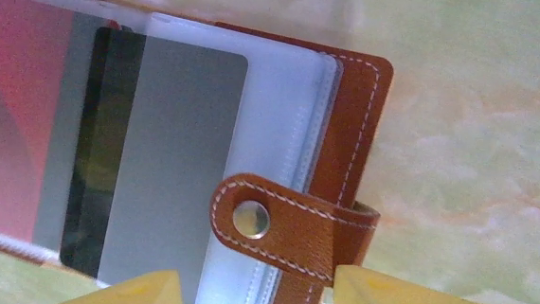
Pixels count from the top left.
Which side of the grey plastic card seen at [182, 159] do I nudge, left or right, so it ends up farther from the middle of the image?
right
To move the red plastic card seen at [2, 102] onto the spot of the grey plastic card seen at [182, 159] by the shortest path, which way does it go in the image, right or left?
right
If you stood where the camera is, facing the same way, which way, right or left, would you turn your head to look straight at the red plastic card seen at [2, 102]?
left
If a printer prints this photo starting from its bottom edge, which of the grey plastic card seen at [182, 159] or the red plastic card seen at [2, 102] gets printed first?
the grey plastic card
